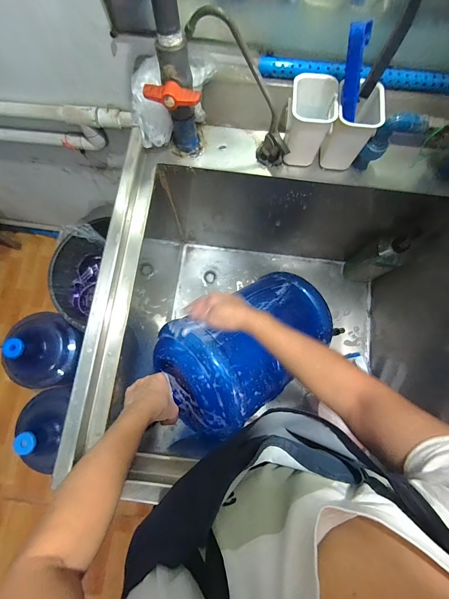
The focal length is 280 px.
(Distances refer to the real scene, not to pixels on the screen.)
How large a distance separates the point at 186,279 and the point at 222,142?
437 millimetres

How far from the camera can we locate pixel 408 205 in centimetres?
62.4

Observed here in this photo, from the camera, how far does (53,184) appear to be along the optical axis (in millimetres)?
1040

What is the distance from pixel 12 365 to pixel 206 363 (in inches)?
31.45

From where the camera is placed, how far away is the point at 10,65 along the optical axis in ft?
1.979

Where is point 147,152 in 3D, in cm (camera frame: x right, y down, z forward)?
(-15.2, -29.0, 54.9)

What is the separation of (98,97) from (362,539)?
0.850 m

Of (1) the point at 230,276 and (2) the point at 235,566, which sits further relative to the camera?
(1) the point at 230,276

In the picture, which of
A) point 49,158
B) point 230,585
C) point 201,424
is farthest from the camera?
point 49,158

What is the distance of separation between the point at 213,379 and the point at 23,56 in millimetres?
769

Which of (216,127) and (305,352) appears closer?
(305,352)

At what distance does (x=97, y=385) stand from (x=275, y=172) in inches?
19.85

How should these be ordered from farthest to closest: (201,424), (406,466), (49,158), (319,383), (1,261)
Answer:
(1,261) > (49,158) > (201,424) > (319,383) > (406,466)

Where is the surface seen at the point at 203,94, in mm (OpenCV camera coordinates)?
(-38, -382, 520)

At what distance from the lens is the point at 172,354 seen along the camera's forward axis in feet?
1.662

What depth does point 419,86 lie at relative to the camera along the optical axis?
48.8 centimetres

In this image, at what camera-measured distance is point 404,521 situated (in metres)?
0.193

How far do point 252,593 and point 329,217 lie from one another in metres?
0.893

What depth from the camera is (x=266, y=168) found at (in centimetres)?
54.5

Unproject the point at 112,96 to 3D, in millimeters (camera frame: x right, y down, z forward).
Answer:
(-248, -452, 620)

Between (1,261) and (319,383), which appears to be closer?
(319,383)

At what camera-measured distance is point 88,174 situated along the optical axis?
939 millimetres

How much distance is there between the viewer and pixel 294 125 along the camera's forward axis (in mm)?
459
